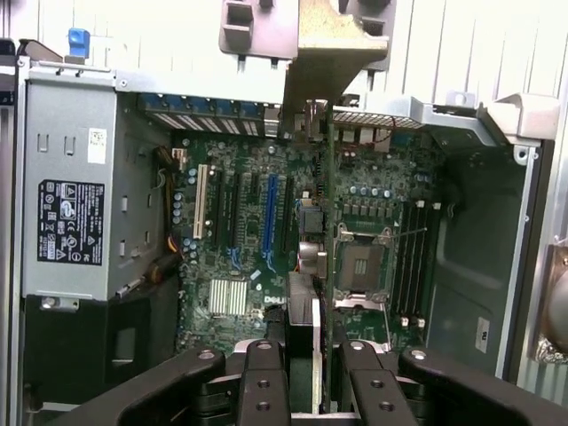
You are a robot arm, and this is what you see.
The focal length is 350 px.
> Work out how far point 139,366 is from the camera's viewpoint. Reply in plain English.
30.3 cm or so.
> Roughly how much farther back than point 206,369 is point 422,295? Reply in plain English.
I'd say 33.6 cm.
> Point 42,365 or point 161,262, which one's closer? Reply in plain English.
Point 42,365, it seems.
